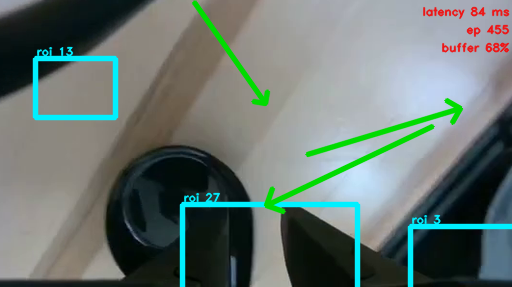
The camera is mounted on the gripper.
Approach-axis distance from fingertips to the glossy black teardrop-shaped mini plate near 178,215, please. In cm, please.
0.7
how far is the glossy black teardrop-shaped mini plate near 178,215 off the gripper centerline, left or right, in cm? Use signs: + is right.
-2.9
